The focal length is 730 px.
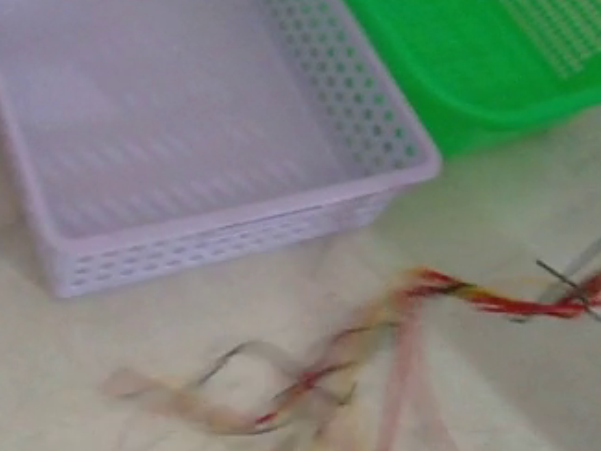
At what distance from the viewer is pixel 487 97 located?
65.1 centimetres

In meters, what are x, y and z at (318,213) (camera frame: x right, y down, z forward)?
(0.010, -0.007, 0.464)

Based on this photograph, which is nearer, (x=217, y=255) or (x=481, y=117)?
(x=217, y=255)

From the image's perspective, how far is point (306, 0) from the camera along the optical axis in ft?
1.83

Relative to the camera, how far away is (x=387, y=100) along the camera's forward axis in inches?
19.72

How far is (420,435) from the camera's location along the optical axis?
460 mm

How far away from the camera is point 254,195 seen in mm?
509

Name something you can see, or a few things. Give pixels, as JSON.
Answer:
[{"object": "cables", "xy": [396, 365]}]

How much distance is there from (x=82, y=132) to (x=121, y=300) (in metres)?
0.13

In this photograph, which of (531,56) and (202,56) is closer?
(202,56)

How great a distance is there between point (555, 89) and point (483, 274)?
22.4 centimetres

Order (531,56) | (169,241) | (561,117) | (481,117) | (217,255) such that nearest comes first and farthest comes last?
(169,241), (217,255), (481,117), (561,117), (531,56)

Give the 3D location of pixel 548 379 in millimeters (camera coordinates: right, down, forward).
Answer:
(168, 106, 518)

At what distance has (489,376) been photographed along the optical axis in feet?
1.65

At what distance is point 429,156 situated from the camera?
0.47m

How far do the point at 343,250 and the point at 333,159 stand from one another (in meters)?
0.08

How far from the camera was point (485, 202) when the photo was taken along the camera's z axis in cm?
58.9

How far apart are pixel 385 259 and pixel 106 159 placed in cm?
20.7
